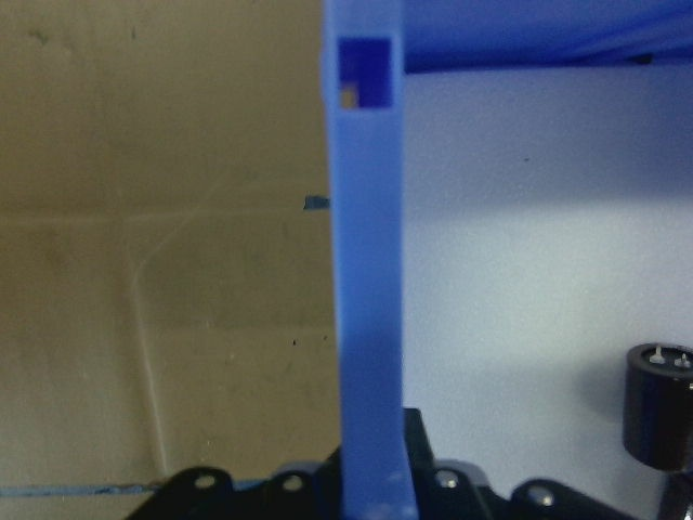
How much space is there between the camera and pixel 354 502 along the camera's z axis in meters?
0.10

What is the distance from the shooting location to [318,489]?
0.364ft
